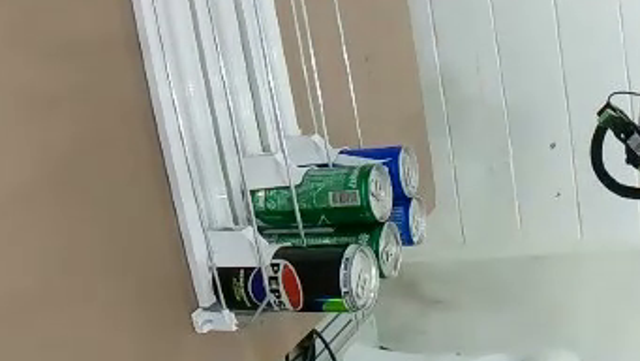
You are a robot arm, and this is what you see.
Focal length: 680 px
> Would you say the black can located at (312, 279) is wider than 0.07 m?
no
> To bring the rack located at (231, 138) to the blue can located at (408, 215), is the motion to the right or to the left in the image?
right
> Image-space vertical direction needed to move the black can located at (312, 279) onto the rack located at (231, 138): up or down?
up
